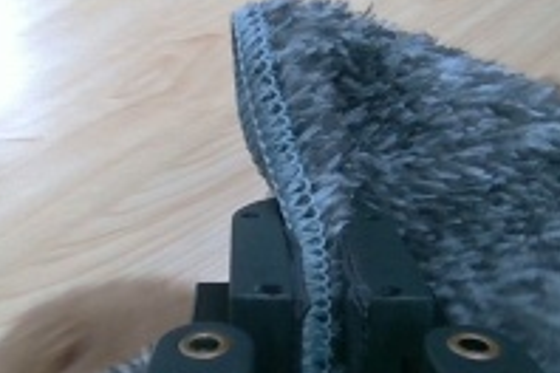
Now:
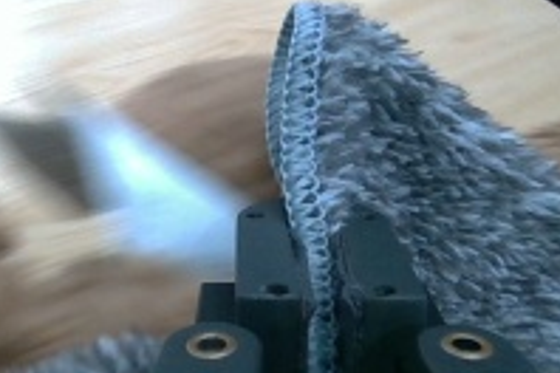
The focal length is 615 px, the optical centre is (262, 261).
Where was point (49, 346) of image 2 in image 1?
out of view
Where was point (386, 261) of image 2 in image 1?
on the gripper
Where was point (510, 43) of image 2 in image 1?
out of view
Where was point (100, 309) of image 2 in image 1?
out of view
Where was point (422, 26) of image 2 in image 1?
out of view
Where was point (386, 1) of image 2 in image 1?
out of view
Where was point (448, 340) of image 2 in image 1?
on the gripper
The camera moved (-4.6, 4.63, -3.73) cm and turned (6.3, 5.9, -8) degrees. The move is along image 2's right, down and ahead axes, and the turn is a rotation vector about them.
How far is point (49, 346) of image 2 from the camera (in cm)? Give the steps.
In image 1: out of view, so can't triangulate
Depth ≈ 20.1 cm
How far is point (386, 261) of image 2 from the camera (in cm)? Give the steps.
In image 1: it moves with the camera, so can't triangulate
Depth ≈ 9.2 cm
